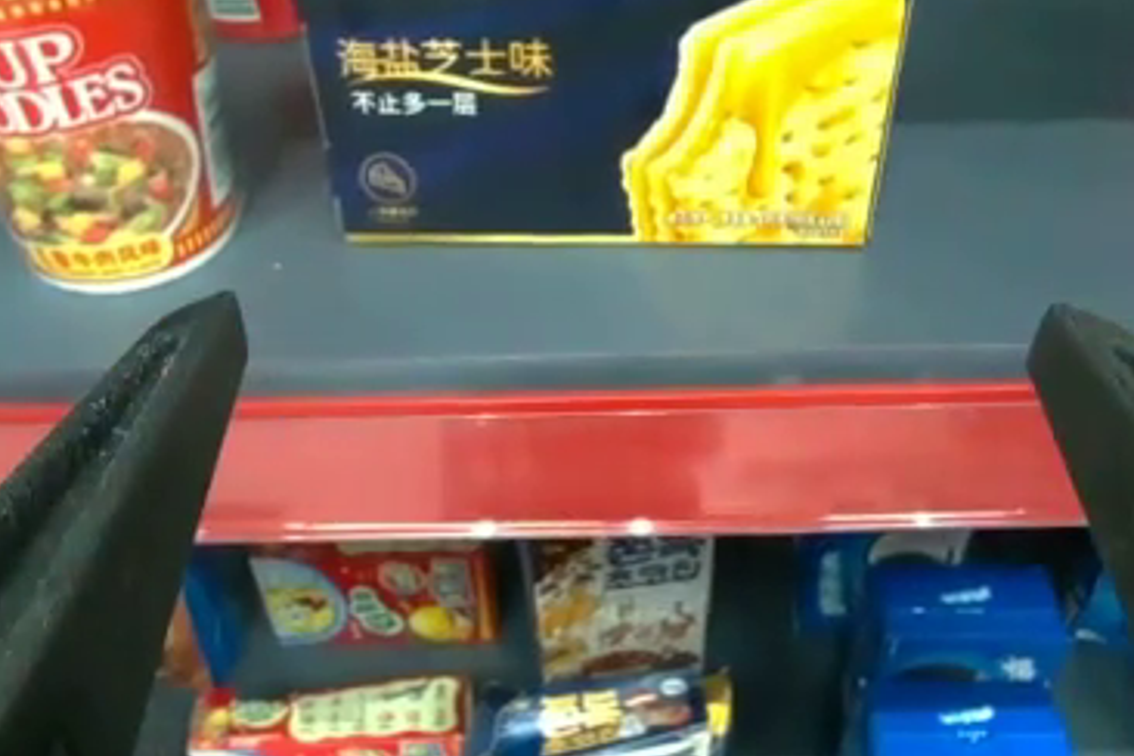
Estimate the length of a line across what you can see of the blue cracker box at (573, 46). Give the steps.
True size ≈ 15.6 cm
Edge pixels: (308, 46), (906, 46)
Size in the image = 906 − 308 = 598 px
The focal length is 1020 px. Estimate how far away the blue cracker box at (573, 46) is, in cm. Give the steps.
Distance = focal length × true size ÷ size in the image = 1020 × 15.6 ÷ 598 = 26.6 cm
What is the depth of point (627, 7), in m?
0.257
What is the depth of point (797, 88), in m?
0.269
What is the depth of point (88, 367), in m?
0.277
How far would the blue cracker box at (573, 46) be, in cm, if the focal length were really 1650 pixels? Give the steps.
Distance = focal length × true size ÷ size in the image = 1650 × 15.6 ÷ 598 = 43.0 cm
